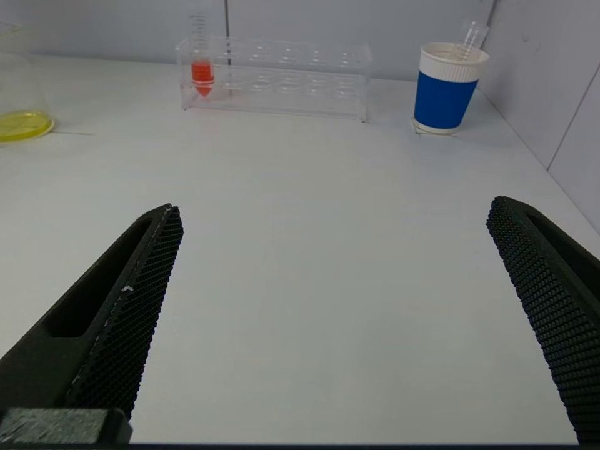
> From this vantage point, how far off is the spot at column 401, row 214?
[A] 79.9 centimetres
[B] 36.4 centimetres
B
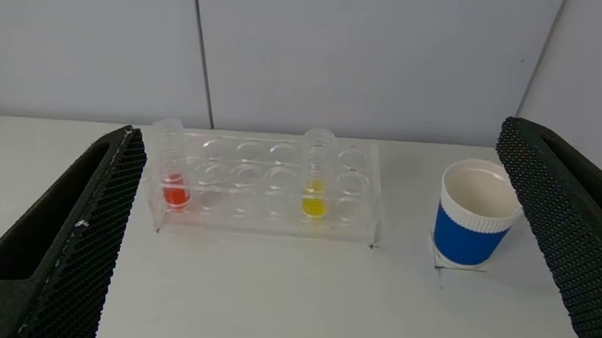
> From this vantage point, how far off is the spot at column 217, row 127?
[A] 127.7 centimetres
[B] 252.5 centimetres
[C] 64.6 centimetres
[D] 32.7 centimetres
C
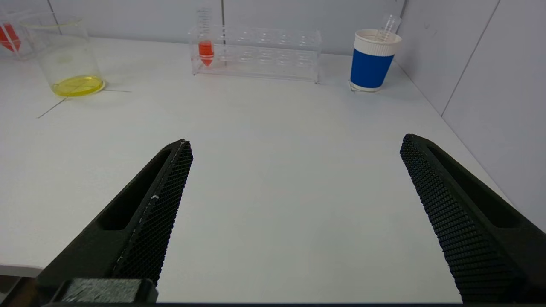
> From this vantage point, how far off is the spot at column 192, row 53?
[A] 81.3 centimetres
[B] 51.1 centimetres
B
